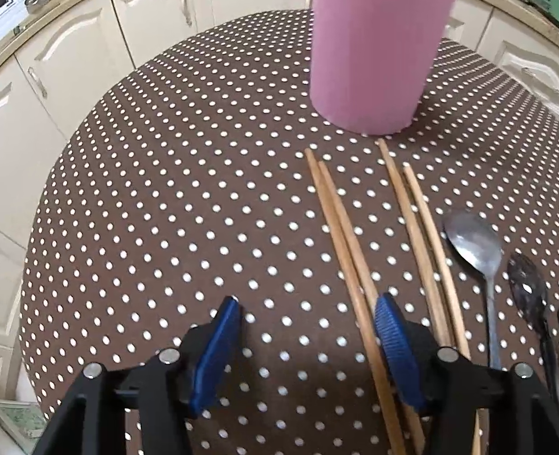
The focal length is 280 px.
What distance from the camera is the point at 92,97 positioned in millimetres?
818

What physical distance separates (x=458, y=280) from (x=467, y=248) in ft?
0.061

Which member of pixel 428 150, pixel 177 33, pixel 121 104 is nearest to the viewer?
pixel 428 150

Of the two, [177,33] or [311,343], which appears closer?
[311,343]

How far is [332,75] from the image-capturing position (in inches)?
6.16

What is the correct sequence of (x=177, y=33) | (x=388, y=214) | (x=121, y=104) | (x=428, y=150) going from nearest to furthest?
(x=388, y=214) < (x=428, y=150) < (x=121, y=104) < (x=177, y=33)

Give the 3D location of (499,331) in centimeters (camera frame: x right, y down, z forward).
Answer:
(12.1, 5.9, 11.1)

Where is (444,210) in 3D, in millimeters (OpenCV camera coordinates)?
(99, -10, 147)

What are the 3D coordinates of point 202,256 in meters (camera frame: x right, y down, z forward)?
(-0.041, 0.015, 0.141)

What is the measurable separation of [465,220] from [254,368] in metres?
0.142

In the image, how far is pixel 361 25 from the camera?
0.383 feet

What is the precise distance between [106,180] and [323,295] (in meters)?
0.164

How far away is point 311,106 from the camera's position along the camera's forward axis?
0.190 metres

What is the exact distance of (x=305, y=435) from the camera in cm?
9.9

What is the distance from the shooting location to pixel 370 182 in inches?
6.22

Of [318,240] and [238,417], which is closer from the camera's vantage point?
[238,417]

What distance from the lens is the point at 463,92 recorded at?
205 mm

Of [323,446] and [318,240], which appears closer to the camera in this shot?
[323,446]

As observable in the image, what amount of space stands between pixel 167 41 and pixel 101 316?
1.045 metres

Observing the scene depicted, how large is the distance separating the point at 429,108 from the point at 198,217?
19.4cm

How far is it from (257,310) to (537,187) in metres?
0.235

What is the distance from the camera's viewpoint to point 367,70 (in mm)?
140

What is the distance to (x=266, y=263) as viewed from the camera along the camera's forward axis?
0.454 ft
